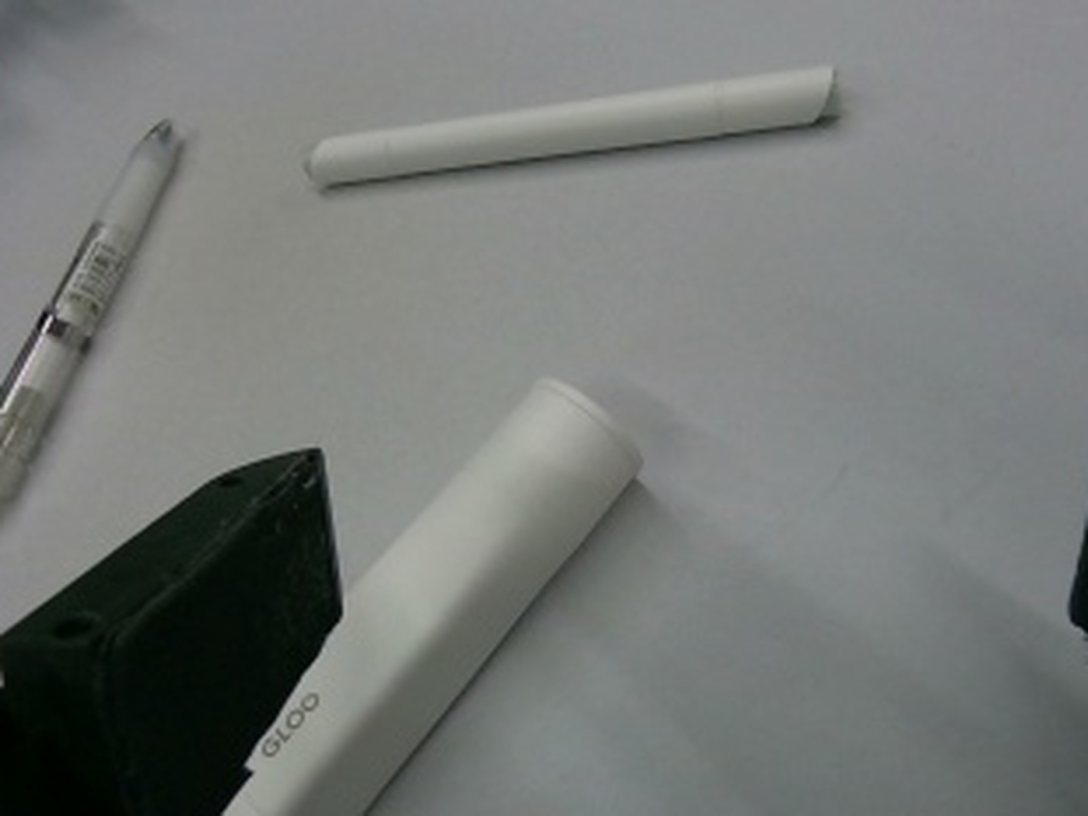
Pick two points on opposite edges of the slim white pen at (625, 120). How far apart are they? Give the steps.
Real span: about 13.9 cm
Edges: (311, 161), (831, 94)
Span in pixels = sqrt((831 - 311)^2 + (161 - 94)^2) = 524 px
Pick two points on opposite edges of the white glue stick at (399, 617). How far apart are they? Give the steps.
Real span: about 2.3 cm
Edges: (359, 585), (473, 677)
Span in pixels = sqrt((473 - 359)^2 + (677 - 585)^2) = 146 px
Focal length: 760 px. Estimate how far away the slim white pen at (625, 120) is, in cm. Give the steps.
Depth = focal length * real span / span in pixels = 760 * 13.9 / 524 = 20.2 cm
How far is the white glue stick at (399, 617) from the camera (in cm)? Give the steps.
Depth = focal length * real span / span in pixels = 760 * 2.3 / 146 = 12.0 cm
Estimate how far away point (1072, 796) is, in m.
0.10
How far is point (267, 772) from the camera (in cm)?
10.8
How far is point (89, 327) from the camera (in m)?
0.20
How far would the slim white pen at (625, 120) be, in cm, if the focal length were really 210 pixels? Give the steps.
Depth = focal length * real span / span in pixels = 210 * 13.9 / 524 = 5.6 cm
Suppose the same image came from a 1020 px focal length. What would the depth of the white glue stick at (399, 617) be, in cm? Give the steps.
Depth = focal length * real span / span in pixels = 1020 * 2.3 / 146 = 16.1 cm
